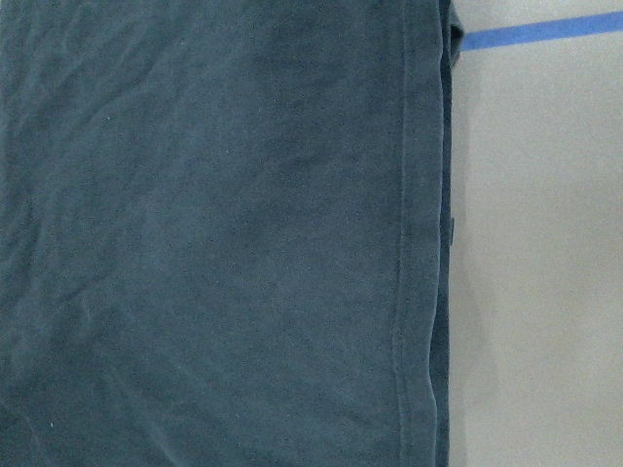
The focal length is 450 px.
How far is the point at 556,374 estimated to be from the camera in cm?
24.3

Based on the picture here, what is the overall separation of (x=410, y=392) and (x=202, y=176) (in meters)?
0.19

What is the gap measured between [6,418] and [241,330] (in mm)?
223

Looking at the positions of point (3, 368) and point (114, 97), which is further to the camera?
point (3, 368)

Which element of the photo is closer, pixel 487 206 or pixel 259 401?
pixel 487 206

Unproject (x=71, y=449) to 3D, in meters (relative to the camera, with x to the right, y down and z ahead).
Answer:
(-0.181, 0.163, 0.337)

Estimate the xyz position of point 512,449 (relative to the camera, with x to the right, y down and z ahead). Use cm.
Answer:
(11.2, 12.2, 25.1)

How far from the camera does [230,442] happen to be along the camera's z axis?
29.8 cm

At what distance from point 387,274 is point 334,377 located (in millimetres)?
70

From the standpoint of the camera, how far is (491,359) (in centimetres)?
25.4

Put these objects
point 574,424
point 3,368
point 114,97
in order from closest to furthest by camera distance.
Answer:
point 574,424
point 114,97
point 3,368

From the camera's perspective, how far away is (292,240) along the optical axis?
0.28 m

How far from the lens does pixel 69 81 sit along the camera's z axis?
1.091 feet

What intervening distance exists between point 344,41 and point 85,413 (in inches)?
12.51

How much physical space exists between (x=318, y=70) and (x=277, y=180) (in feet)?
0.23

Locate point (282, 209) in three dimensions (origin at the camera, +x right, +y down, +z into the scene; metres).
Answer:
(-0.019, -0.014, 0.282)

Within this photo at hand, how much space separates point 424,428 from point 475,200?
0.13 meters

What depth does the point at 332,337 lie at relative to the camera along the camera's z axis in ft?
0.88

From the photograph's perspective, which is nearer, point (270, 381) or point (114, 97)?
point (270, 381)

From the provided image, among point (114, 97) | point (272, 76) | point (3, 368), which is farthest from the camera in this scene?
point (3, 368)

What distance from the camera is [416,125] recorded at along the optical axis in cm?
25.7

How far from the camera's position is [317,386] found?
27.2 centimetres

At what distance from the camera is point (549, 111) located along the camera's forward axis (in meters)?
0.24
